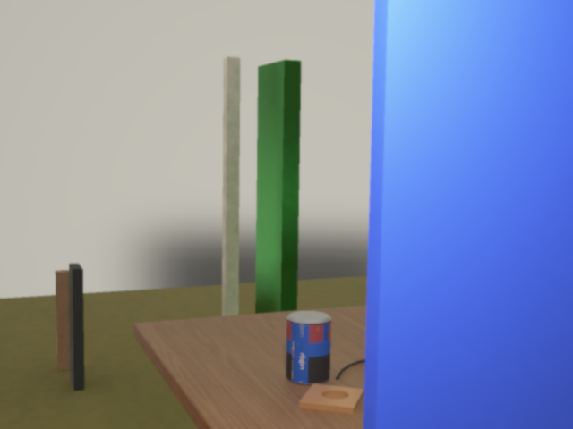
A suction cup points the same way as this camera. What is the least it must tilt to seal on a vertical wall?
roughly 6 deg

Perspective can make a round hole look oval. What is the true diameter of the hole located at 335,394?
roughly 1.6 inches

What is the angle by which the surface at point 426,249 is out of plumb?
roughly 0 deg

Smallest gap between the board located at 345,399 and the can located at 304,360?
roughly 0.5 inches

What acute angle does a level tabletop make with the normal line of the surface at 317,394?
roughly 89 deg

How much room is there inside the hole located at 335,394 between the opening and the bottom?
roughly 0.3 inches

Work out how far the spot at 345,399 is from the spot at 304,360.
roughly 4.4 inches

